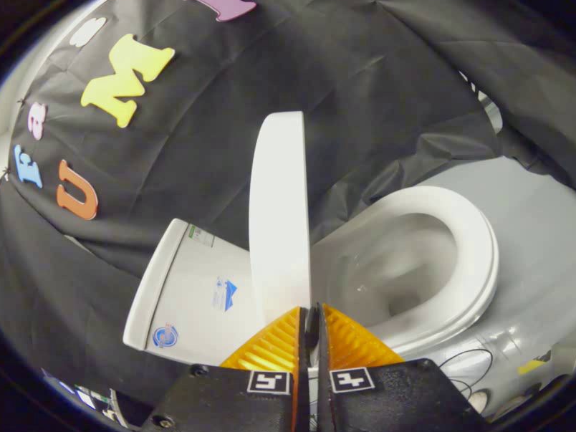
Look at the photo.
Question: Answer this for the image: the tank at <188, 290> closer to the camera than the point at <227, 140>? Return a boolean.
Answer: True

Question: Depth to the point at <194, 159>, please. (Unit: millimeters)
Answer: 889 millimeters

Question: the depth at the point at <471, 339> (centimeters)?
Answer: 36.8 centimeters

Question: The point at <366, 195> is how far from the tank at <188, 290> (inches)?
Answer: 39.4 inches

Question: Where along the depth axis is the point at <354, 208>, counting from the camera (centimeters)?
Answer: 120.7 centimeters

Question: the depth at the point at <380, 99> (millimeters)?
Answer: 770 millimeters

